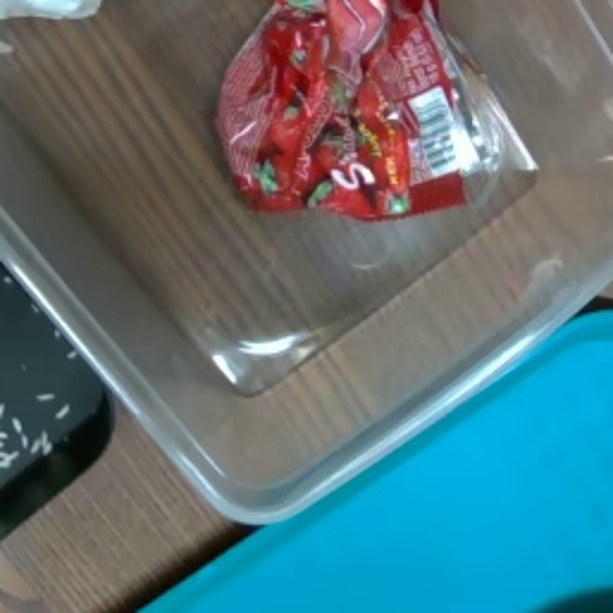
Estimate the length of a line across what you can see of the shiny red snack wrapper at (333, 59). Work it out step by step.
Actual size ≈ 8.8 cm
Endpoints: (221, 99), (439, 23)
Size in the image = sqrt((439 - 221)^2 + (99 - 23)^2) = 231 px
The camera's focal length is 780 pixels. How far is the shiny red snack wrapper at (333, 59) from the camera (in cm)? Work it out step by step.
Depth = focal length * actual size / size in the image = 780 * 8.8 / 231 = 29.7 cm
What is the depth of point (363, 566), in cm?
33.6
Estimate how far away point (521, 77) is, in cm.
30.8
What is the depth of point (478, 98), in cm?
31.7
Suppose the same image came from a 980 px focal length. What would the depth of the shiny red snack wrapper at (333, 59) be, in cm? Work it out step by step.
Depth = focal length * actual size / size in the image = 980 * 8.8 / 231 = 37.3 cm
